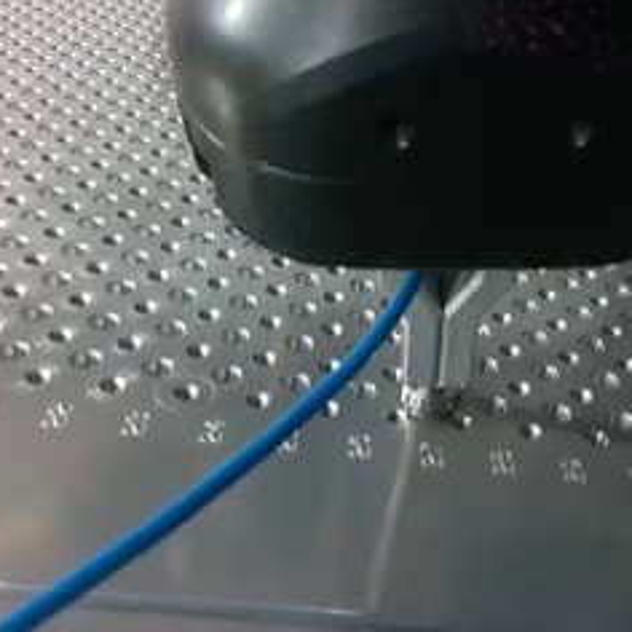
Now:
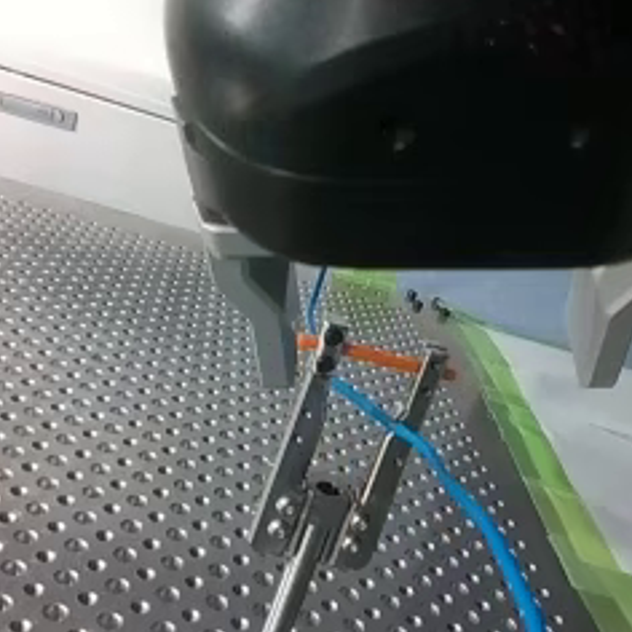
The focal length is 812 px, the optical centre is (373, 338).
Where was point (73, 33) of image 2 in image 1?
out of view
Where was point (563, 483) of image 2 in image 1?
out of view
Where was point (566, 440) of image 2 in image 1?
out of view
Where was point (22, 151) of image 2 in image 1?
out of view
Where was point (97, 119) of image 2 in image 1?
out of view
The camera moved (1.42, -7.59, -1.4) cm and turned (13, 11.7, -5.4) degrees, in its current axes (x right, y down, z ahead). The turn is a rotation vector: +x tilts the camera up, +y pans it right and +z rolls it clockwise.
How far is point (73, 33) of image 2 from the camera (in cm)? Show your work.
Same point in image 1: out of view, so can't triangulate
Depth by eye ≈ 116.7 cm
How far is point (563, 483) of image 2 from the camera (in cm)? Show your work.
Same point in image 1: out of view, so can't triangulate
Depth by eye ≈ 55.6 cm
